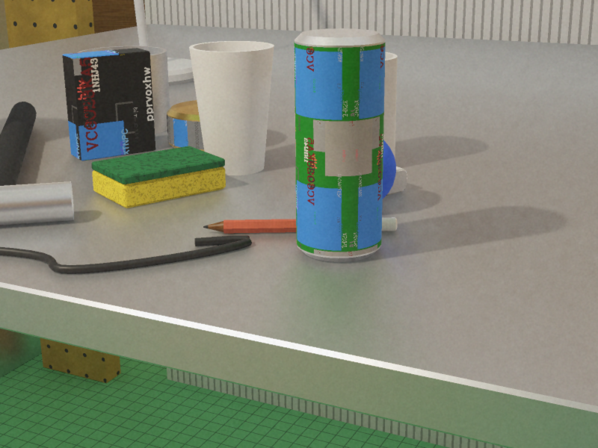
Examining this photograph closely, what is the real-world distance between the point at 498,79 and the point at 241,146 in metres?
0.550

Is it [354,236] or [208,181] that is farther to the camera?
[208,181]

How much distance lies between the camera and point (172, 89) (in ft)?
3.733

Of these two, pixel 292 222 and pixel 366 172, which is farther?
pixel 292 222

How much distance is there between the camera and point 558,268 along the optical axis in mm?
545

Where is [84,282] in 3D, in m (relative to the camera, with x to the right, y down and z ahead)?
(-0.123, 0.034, 0.531)

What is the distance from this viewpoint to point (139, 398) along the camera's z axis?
2036 mm

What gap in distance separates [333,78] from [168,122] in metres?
0.342

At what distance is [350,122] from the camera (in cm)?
52.8

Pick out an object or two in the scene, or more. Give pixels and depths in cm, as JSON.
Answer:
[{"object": "box", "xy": [109, 103], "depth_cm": 79.9}]

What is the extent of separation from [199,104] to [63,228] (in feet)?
0.567

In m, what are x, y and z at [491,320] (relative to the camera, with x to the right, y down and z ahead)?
(0.099, 0.050, 0.475)

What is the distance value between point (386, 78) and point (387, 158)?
121 millimetres

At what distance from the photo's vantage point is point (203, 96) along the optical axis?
2.405ft

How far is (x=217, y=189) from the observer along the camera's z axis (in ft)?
2.326

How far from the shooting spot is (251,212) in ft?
2.150

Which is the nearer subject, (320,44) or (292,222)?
(320,44)

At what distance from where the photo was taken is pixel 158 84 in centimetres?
89.1
